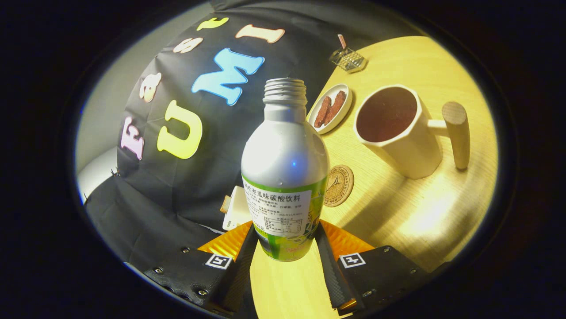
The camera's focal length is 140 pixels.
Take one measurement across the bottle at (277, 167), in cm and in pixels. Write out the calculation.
Real size: about 5.4 cm
Edges: (241, 161), (327, 176)
Size in pixels = sqrt((327 - 241)^2 + (176 - 161)^2) = 87 px
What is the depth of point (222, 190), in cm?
71.6
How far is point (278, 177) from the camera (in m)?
0.077
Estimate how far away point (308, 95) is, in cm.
62.7
